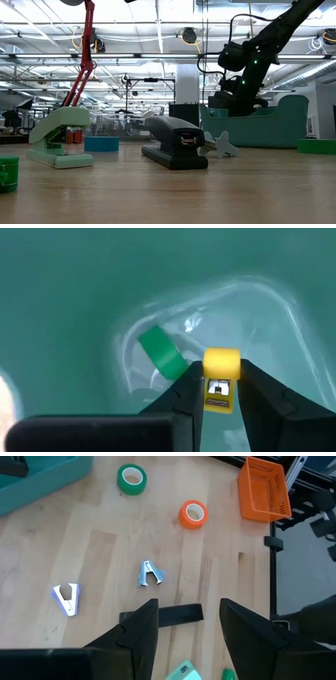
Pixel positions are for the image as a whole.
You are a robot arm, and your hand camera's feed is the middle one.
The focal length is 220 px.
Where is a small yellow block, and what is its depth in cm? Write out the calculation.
Pixel: (220, 371)
Edges: (221, 348), (221, 412)
Size in the image = 412 - 348 = 64 px
Real size: about 3.0 cm
Distance from the camera = focal length * real size / size in the image = 220 * 3.0 / 64 = 10.3 cm
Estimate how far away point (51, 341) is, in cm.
11.1
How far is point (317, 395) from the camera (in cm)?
16.0
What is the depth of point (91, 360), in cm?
13.9
